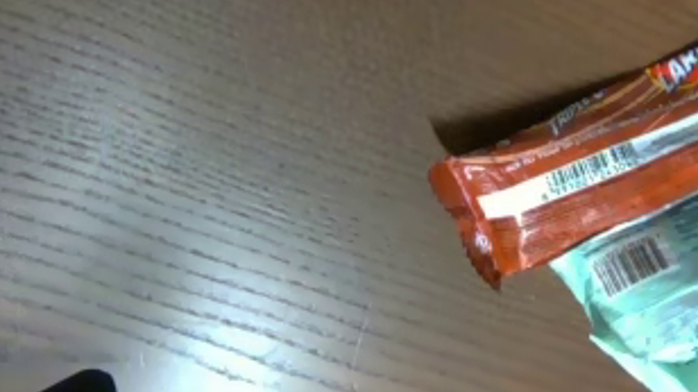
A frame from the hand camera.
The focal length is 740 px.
1. Checking: how far is the orange bar wrapper at pixel x=678, y=134 from my camera right now? Answer in inches. Number only.
9
2. Estimate the distance that separates the orange bar wrapper at pixel x=678, y=134 and pixel x=647, y=297. Answer in inches. Number only.
2
3. Estimate the real-world distance between pixel x=275, y=186 and pixel x=601, y=270. Answer in inches. Number only.
4
4. Pixel x=601, y=270 closer than 4 inches to the lens?
No
5. Guess how far pixel x=406, y=239 is from the lens. Answer in inches. Number only.
10
